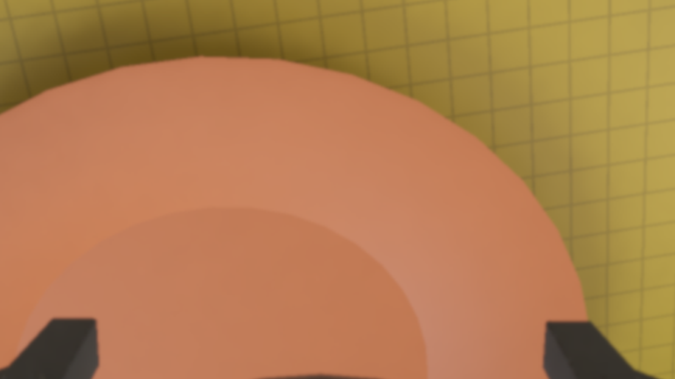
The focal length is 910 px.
The camera sees point (394, 70) at a depth of 236 mm.
The photo places the plate at (215, 247) at a depth of 247 mm.
Seen from the camera, of point (416, 30) and point (297, 372) the further one is point (297, 372).
From the viewpoint of this photo, point (314, 126) is 226 mm away.
A straight line from the plate at (215, 247) to point (297, 372) would be 48 mm long.
The distance from point (520, 205) to point (416, 30) is 53 mm.
